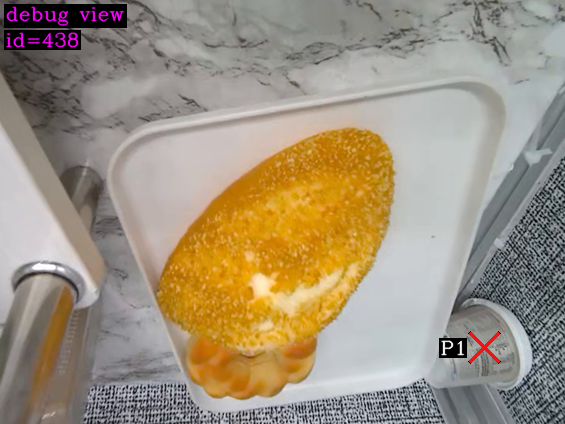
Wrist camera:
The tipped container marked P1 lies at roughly 34.2 cm from the camera.
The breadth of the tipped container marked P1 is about 7.4 cm.
